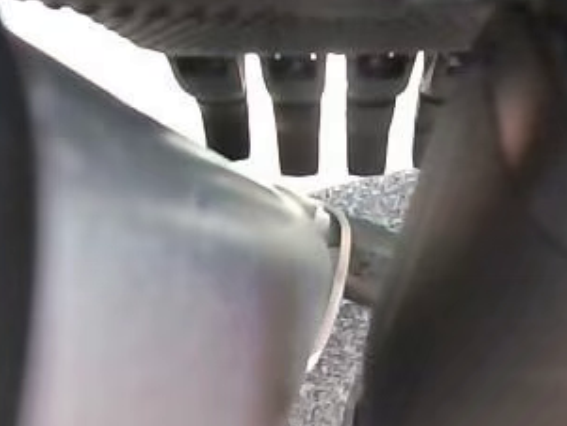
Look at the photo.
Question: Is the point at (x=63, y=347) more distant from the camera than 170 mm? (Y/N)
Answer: N

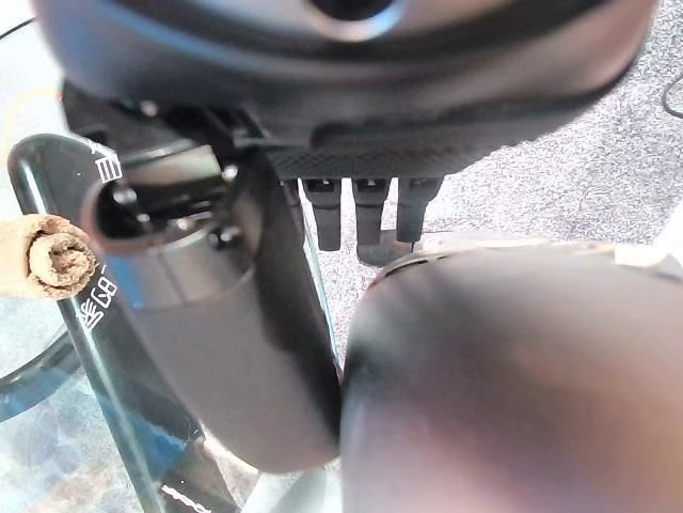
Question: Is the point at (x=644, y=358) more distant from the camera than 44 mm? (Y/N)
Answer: Y

